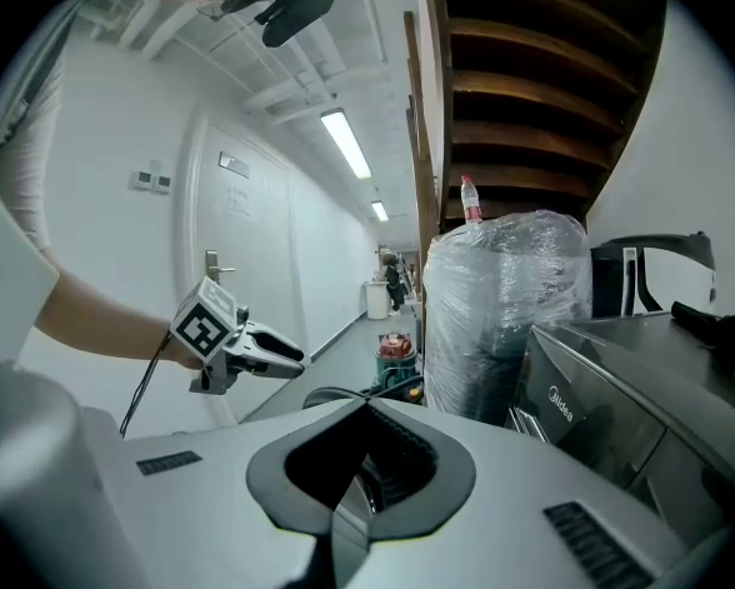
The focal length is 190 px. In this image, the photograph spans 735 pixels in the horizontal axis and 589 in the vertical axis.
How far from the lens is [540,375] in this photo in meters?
0.15

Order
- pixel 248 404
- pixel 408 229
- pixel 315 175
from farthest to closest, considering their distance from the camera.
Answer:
1. pixel 408 229
2. pixel 315 175
3. pixel 248 404

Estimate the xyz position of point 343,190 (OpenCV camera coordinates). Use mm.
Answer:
(-409, -1724, 2913)

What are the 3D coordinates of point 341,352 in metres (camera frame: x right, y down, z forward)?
(-0.310, 0.688, 2.184)

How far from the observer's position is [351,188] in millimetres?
3074

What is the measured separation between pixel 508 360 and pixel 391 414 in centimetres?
53.0

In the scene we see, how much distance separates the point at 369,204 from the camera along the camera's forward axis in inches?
151.38

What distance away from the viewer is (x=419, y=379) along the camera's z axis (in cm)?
106.5

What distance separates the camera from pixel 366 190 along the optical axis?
125.95 inches

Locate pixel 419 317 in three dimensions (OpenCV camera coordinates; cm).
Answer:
(49.1, 21.2, 173.3)

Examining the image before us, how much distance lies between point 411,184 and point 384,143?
1.37 metres

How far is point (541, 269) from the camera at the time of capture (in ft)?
1.29

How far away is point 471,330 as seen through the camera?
51.0cm

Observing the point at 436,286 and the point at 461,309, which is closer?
the point at 461,309

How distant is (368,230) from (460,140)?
372.6cm

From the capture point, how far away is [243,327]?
246 mm

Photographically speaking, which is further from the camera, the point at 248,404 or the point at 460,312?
the point at 248,404

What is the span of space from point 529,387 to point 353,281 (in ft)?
10.39

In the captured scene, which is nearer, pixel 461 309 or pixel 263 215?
pixel 461 309

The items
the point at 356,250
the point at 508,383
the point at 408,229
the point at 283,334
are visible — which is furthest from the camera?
the point at 408,229

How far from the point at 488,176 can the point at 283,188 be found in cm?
164.7

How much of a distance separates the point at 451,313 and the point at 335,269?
2.19m

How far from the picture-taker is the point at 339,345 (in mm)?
2381
